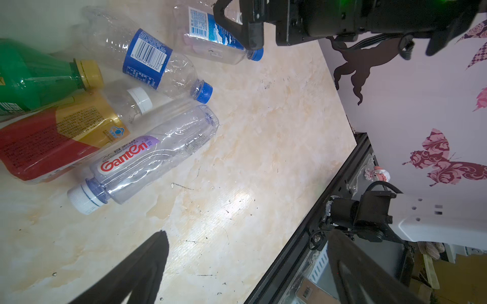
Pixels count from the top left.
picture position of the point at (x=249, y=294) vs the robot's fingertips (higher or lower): lower
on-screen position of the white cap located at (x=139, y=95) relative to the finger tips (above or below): above
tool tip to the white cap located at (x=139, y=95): 20.6 cm
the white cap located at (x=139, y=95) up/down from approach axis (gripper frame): up 4.4 cm
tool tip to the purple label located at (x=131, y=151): 17.0 cm
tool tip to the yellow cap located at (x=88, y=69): 23.3 cm
